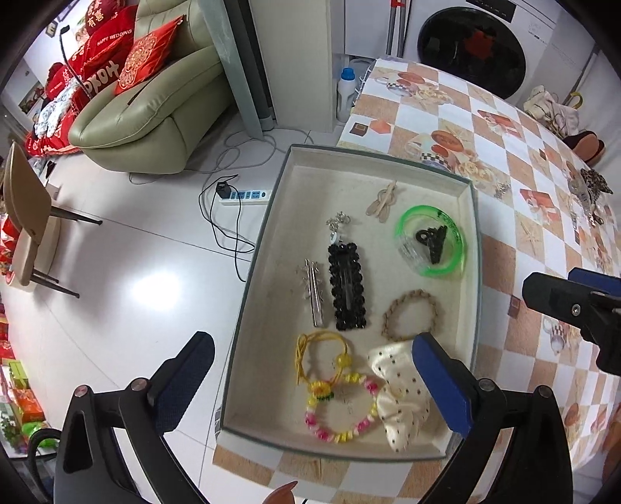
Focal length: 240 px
position of the cream dotted bow wrt camera, x right, y down, z forward, units centimeters?
[5.6, 9.9, 14.5]
position of the power strip wrt camera, x right, y down, z forward, units centimeters?
[-26.8, -27.4, 88.7]
